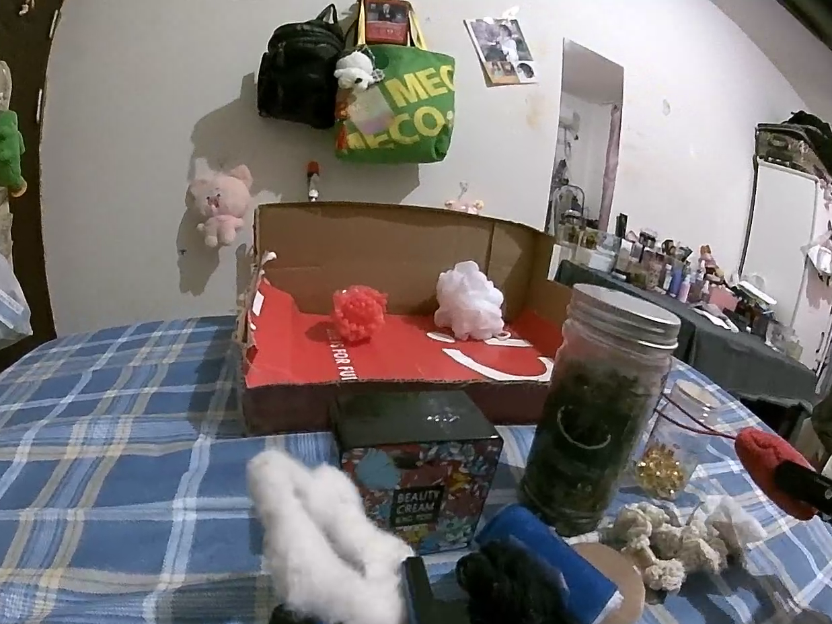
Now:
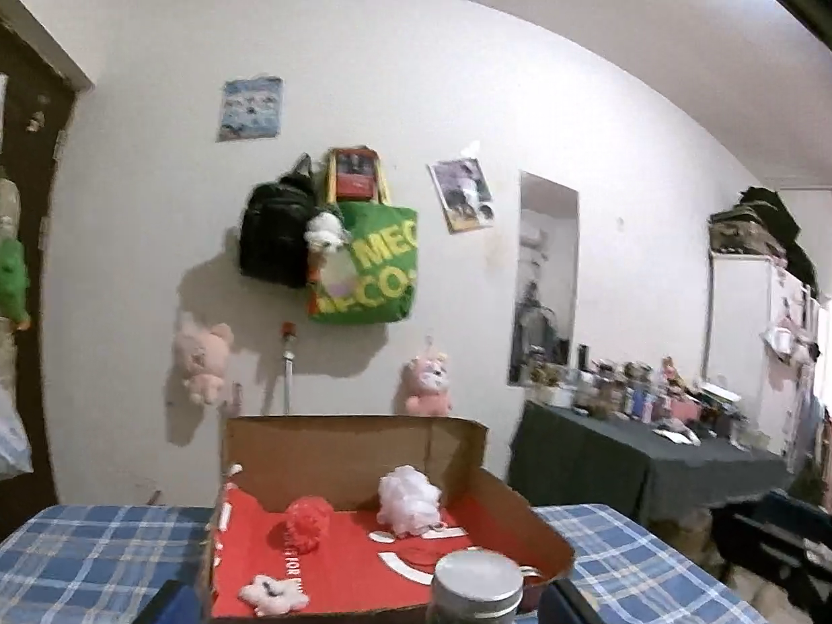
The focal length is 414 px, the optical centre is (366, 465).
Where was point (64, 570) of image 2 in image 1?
[58, 388]
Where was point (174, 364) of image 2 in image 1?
[187, 211]
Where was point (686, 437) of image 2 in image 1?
[724, 323]
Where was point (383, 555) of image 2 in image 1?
[448, 351]
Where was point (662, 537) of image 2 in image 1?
hidden
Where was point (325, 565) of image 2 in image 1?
[381, 355]
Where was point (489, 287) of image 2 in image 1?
[528, 142]
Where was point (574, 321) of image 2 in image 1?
[612, 194]
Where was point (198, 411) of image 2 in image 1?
[214, 255]
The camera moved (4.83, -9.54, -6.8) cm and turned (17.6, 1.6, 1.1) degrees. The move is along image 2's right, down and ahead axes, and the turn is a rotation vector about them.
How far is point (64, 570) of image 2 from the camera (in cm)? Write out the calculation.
Match in image 1: (58, 388)
Lens distortion: too large to triangulate
Depth by eye ≈ 37.7 cm
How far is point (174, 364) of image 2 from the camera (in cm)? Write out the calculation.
Match in image 1: (187, 211)
Lens distortion: too large to triangulate
Depth by eye ≈ 125.9 cm
